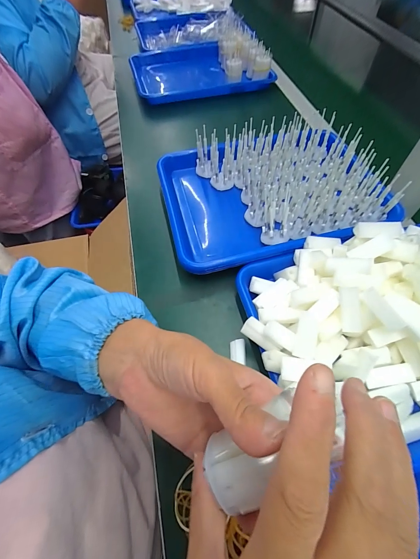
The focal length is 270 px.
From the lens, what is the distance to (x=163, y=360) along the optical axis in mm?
166

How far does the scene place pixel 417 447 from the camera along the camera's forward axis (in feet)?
0.825

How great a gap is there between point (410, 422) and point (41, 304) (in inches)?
14.81

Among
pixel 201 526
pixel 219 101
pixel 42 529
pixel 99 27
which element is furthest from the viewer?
pixel 99 27

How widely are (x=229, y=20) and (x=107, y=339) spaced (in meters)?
0.968

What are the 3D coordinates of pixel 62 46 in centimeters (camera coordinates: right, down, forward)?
(-38.2, -61.0, 69.0)

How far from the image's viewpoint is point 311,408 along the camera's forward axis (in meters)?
0.100

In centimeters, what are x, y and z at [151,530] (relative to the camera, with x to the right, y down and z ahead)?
(-6.4, 27.8, 30.5)

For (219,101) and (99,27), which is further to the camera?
(99,27)

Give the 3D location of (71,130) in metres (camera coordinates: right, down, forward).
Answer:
(-0.452, -0.494, 0.879)

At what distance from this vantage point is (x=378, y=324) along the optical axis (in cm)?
27.1

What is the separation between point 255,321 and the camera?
0.931 ft

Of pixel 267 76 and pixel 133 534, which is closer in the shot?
pixel 133 534

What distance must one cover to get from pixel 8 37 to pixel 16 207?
1.327ft

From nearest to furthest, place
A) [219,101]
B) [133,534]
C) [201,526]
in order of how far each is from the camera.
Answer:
[201,526] → [133,534] → [219,101]

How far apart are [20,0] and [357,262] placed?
3.280ft

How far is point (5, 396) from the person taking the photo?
0.213 m

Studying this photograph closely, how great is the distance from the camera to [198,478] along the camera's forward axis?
5.99 inches

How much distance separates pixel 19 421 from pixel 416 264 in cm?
37.3

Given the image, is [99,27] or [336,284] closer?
[336,284]

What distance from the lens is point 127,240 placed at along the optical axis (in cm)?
70.6

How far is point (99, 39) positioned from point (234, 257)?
149.0 centimetres

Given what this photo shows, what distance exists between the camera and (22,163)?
2.034ft
